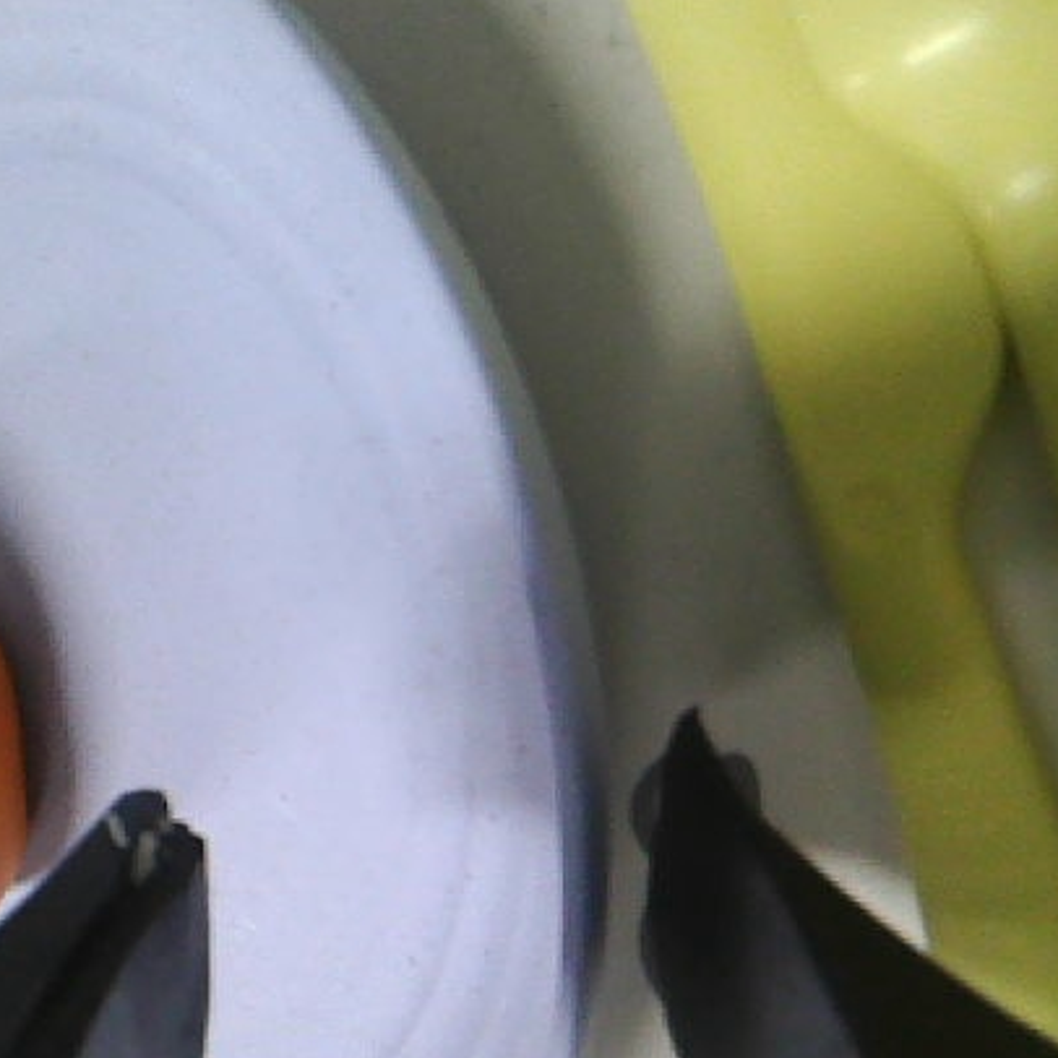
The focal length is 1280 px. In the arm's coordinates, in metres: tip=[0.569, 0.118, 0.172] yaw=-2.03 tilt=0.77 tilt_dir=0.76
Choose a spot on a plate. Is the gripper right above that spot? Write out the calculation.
Plate: at (22, 272)
Where the gripper would land: (577, 814)
Offset right in the picture ≈ -0.100 m
Offset up in the picture ≈ 0.062 m
Picture right, in the arm's axes = (cos(yaw), sin(yaw)) = (cos(-2.03), sin(-2.03)) = (-0.443, -0.896)
Picture up, in the arm's axes = (-sin(yaw), cos(yaw)) = (0.896, -0.443)
Move = offset right × picture right + offset up × picture up = -0.100 × (-0.443, -0.896) + 0.062 × (0.896, -0.443) = (0.100, 0.062) m
Target = tip + move = (0.569, 0.118) + (0.100, 0.062) = (0.669, 0.180) m
Length of the move = √(0.100² + 0.062²) = 0.118 m
Lined up (within 0.02 m)? 0.118 ≥ 0.02, so no
